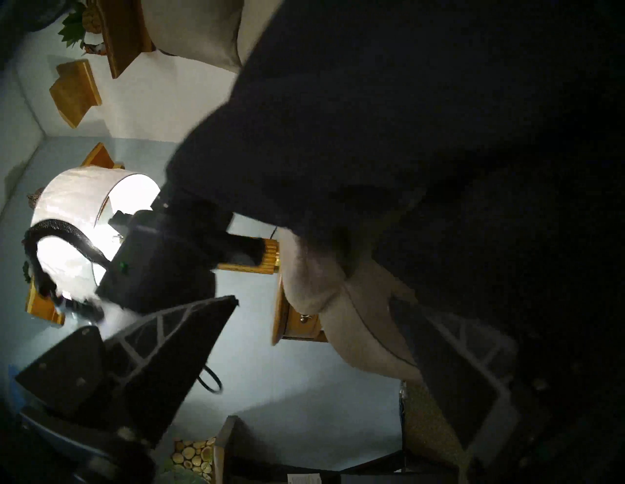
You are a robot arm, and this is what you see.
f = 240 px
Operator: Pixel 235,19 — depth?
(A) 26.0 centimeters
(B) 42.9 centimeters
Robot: (B)
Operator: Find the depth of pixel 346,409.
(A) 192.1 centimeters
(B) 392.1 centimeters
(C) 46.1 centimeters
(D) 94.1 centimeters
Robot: (D)
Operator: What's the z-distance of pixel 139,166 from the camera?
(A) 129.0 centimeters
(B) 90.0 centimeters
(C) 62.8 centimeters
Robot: (A)
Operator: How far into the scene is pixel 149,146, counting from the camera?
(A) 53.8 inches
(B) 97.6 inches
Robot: (A)
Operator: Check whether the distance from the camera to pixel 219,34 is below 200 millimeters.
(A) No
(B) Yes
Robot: (A)
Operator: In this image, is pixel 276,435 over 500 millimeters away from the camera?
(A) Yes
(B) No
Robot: (A)
